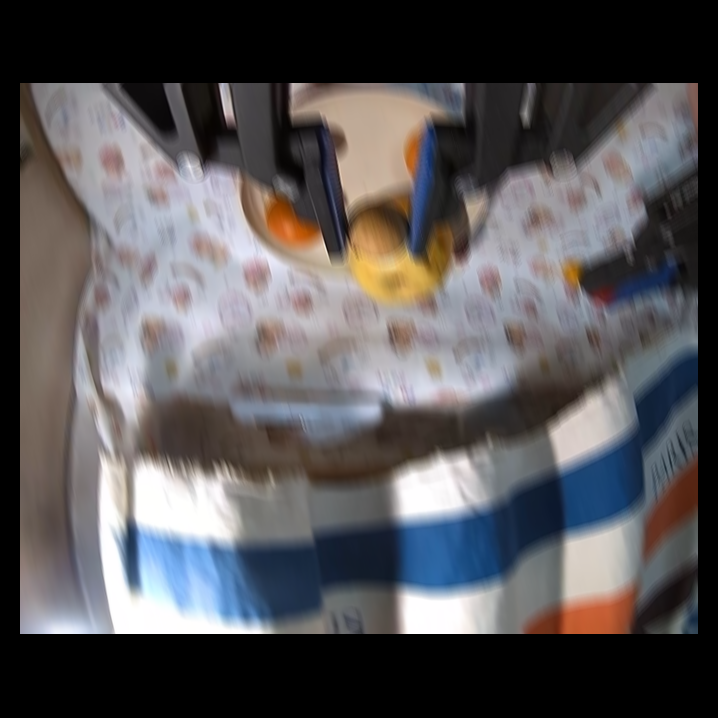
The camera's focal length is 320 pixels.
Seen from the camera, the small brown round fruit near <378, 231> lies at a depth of 0.102 m.
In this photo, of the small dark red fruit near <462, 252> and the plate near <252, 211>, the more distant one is the small dark red fruit.
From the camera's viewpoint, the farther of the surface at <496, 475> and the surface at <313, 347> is the surface at <313, 347>.
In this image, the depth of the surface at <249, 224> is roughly 0.234 m.
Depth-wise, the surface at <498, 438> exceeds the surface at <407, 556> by 0.068 m.
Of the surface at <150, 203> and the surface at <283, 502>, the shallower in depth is the surface at <283, 502>.
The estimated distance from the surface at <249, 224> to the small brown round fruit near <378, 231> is 0.177 m.
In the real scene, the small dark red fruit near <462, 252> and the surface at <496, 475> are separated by 0.208 m, point to point.
